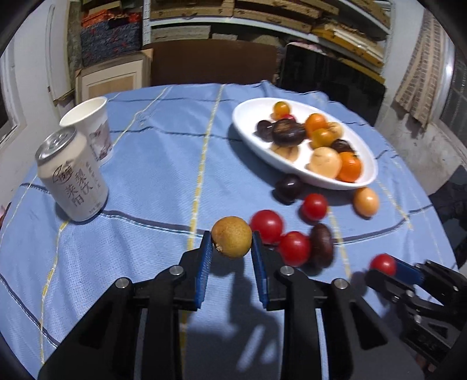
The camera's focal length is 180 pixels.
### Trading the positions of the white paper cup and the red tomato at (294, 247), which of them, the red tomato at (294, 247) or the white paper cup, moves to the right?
the white paper cup

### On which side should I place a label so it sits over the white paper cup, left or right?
left

